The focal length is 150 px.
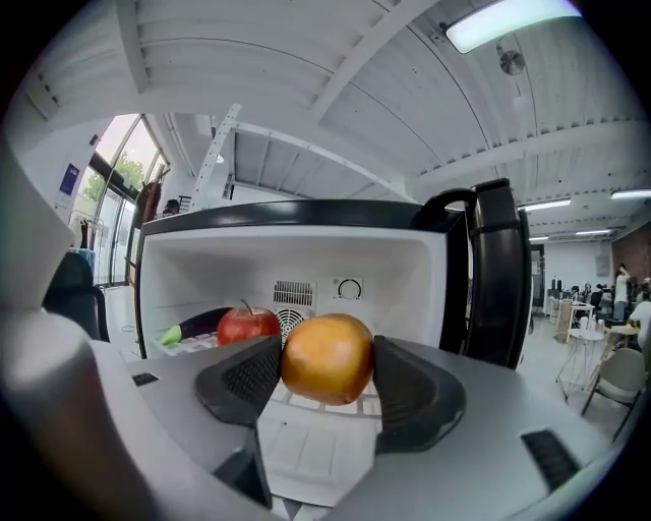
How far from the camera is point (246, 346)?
0.072 m

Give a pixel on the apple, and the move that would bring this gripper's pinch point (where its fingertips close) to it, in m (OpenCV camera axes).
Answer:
(246, 327), offset (-0.079, 0.020, 0.043)

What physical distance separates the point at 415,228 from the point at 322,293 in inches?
9.57

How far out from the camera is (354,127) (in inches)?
58.12

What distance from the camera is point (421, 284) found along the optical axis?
0.362 ft

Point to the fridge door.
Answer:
(498, 276)

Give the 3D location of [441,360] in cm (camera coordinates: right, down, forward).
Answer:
(5.3, 4.6, 5.3)

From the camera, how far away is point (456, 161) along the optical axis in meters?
1.581

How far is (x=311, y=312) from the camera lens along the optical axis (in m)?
0.315

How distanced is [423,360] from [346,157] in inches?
82.38

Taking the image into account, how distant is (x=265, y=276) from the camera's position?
1.092ft

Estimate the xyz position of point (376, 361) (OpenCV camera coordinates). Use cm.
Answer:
(3.4, 6.7, 8.8)

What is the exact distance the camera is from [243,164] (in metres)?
0.839

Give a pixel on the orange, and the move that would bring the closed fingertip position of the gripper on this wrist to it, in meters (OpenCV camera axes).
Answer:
[326,359], offset (0.007, 0.006, -0.024)

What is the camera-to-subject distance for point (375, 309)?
0.277 m

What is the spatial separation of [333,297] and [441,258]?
238mm

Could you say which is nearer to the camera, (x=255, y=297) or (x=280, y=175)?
(x=255, y=297)

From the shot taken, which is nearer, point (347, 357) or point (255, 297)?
point (347, 357)

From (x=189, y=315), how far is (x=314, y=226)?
307 millimetres

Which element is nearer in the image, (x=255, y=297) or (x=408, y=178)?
(x=255, y=297)
